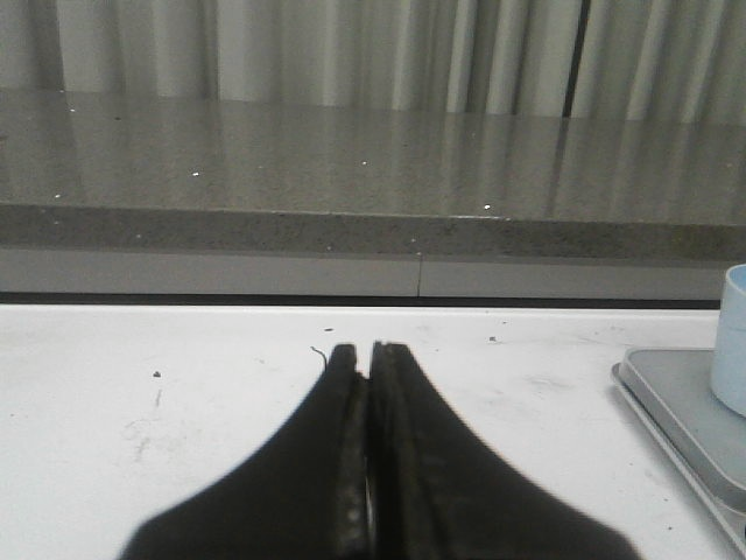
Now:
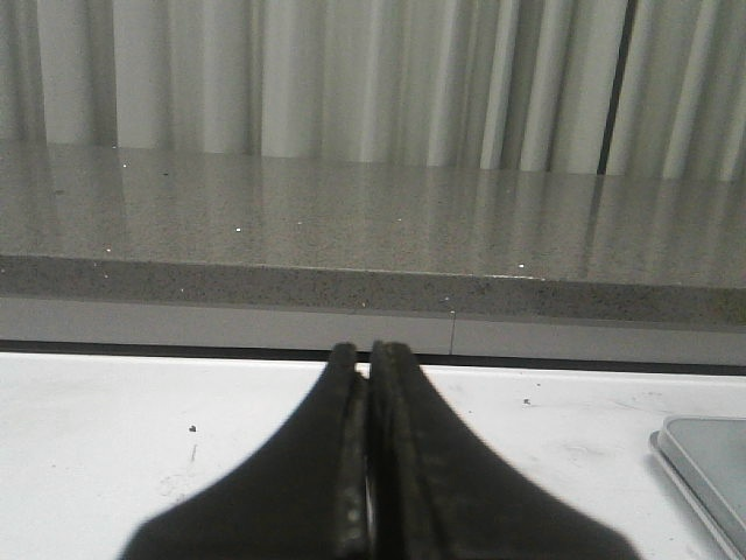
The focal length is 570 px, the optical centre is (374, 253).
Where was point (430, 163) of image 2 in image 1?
[395, 107]
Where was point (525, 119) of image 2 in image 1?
[490, 61]
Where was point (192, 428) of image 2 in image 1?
[157, 374]
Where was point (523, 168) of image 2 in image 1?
[489, 112]
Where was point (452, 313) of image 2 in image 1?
[419, 254]
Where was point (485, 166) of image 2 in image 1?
[451, 109]
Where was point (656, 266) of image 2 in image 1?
[619, 204]
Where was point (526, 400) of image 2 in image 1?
[492, 338]
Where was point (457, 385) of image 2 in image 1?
[424, 325]
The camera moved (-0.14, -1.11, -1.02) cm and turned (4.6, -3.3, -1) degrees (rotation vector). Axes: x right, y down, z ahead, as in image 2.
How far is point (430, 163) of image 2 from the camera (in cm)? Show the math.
Match in image 1: (395, 107)
Lens distortion: small
Without the rotation = (395, 107) rotated by (-4.6, 3.3, 1) degrees = (429, 155)
Disparity in y = 155 − 163 = -8 px, too small to triangulate
Depth ≈ 110.0 cm
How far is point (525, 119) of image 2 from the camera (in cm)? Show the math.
Match in image 1: (490, 61)
Lens distortion: small
Without the rotation = (490, 61) rotated by (-4.6, 3.3, 1) degrees = (524, 111)
Disparity in y = 111 − 119 = -8 px, too small to triangulate
Depth ≈ 108.6 cm
